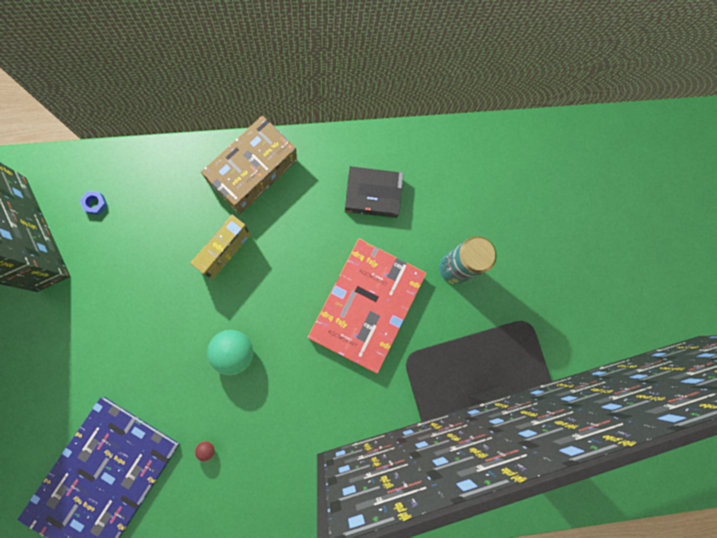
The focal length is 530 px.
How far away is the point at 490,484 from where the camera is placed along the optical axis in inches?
14.78

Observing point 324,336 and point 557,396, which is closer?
point 557,396

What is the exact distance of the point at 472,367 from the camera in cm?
84.1

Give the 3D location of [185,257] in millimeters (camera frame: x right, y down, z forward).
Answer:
(-273, -18, 841)

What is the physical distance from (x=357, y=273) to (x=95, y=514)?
0.514 meters

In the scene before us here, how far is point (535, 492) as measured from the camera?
354mm

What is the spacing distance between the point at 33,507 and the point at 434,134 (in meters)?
0.835

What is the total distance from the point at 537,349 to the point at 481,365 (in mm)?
95

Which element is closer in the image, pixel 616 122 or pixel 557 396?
pixel 557 396

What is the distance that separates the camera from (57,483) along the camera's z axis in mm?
764

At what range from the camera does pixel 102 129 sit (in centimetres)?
127.9

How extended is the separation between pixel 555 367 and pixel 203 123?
977 mm

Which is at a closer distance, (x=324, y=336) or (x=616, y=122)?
(x=324, y=336)

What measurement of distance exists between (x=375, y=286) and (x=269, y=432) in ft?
0.906

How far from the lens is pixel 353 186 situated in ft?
2.790

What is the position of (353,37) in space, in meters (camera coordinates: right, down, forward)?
(-0.009, -0.440, 1.010)

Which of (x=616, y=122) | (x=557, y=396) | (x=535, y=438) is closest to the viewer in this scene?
(x=535, y=438)

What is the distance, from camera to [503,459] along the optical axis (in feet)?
1.394

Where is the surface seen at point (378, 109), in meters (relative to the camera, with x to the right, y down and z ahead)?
(0.051, -0.400, 1.336)

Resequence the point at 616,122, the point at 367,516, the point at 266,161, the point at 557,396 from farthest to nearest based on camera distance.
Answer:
the point at 616,122 → the point at 266,161 → the point at 557,396 → the point at 367,516

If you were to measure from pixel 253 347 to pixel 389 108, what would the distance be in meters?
0.767

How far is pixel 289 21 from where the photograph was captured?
942 millimetres

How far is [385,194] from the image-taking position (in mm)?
853
